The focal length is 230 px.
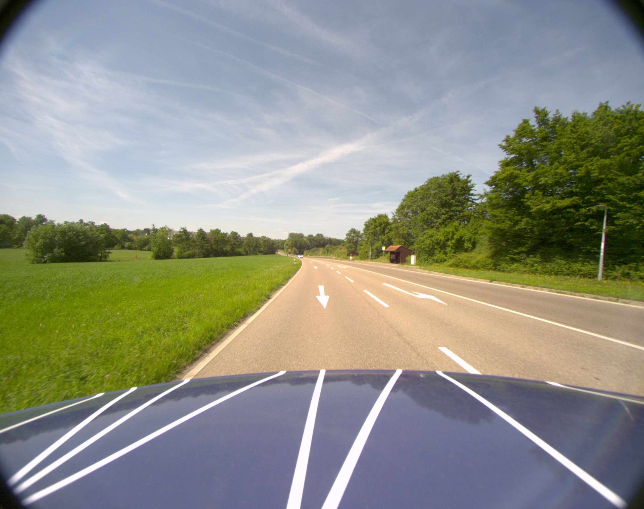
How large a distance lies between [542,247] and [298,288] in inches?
766

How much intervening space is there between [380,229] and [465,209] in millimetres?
19947

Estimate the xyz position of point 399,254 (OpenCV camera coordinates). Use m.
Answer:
(13.90, -0.39, 41.03)

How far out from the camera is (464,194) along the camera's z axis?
106 ft

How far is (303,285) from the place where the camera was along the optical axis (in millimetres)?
12486

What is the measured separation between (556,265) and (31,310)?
25503 mm

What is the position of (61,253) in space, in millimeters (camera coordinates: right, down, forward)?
(-64034, -805, 55419)

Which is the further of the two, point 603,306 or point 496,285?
point 496,285

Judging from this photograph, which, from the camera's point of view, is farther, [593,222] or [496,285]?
[593,222]

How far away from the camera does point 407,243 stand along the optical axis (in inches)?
1551

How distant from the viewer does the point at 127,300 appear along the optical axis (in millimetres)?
7634

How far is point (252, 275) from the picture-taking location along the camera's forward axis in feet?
55.0

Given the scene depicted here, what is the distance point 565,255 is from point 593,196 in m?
4.08

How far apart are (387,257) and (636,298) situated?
3817cm

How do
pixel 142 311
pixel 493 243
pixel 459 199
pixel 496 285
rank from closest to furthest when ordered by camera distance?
pixel 142 311 → pixel 496 285 → pixel 493 243 → pixel 459 199

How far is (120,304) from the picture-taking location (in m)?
7.21

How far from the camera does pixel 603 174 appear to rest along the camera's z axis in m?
12.4

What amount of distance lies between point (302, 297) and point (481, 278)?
10716mm

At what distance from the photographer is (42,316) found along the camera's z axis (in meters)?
5.54

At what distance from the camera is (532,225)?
16.7 meters

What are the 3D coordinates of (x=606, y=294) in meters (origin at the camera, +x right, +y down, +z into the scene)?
(9.55, 1.26, 7.62)

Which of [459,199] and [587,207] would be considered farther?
[459,199]

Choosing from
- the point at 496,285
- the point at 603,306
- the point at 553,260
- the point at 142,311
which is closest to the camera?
the point at 142,311
